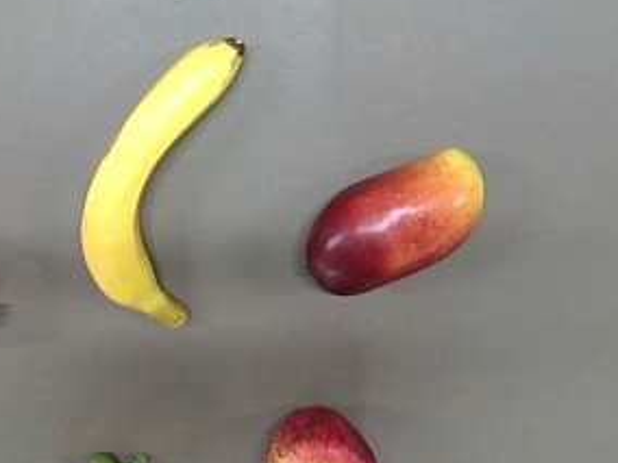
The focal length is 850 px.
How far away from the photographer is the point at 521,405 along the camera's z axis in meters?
0.596

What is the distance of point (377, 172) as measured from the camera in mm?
557

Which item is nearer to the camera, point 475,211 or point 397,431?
point 475,211

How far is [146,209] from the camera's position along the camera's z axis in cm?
54.9

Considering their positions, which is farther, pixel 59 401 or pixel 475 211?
pixel 59 401

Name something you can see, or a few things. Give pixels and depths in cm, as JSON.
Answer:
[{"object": "yellow banana", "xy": [136, 183], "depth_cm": 51.4}]

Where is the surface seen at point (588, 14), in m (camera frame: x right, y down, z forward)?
(0.176, -0.139, 0.548)

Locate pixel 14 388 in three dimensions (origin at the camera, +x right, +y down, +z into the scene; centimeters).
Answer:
(-20.2, 10.7, 56.5)

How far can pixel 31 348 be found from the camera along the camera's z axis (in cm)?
56.0

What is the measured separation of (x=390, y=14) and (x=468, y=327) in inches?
8.41

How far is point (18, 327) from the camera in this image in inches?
21.90

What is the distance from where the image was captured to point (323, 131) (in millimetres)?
549

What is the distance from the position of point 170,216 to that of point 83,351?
111mm

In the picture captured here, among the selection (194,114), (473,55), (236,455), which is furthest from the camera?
(236,455)

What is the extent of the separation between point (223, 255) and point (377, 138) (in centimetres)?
12.7

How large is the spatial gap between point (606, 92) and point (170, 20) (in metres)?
0.283

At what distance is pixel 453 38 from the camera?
1.786ft

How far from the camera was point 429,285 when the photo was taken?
1.885 ft
